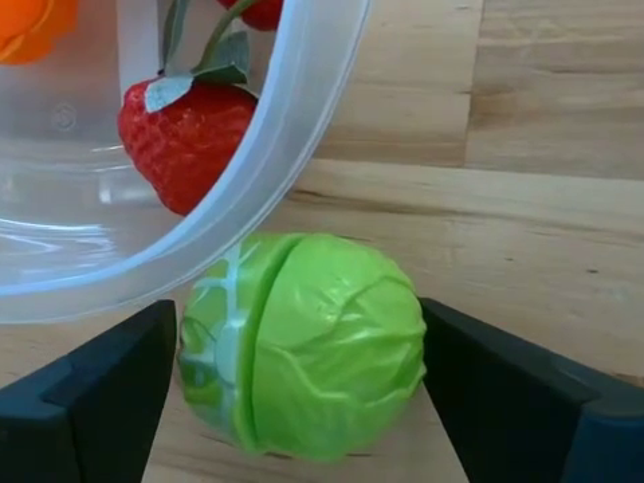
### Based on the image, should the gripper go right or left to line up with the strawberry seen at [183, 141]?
left

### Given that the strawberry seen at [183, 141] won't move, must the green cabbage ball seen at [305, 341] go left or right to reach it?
left

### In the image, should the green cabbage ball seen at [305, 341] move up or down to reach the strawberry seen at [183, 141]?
up

